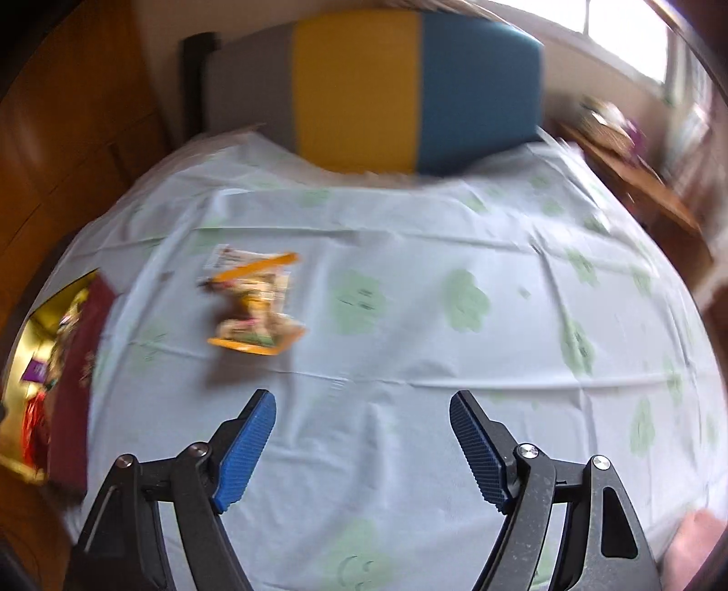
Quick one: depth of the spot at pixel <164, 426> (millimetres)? Approximately 182 mm.
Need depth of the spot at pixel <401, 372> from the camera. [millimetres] 210 mm or so.
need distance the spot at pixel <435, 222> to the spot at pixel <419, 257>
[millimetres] I'd say 66 mm.
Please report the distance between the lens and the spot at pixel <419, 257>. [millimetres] It's 275 mm away.
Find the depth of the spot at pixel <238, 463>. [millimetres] The spot at pixel <238, 463> sits about 72 mm away.
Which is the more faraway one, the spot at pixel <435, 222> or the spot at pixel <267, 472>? The spot at pixel <435, 222> is the farther one.
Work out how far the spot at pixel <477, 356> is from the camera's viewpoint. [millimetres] Around 214 mm.
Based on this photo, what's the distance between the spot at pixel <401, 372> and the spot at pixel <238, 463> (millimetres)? roughly 154 mm
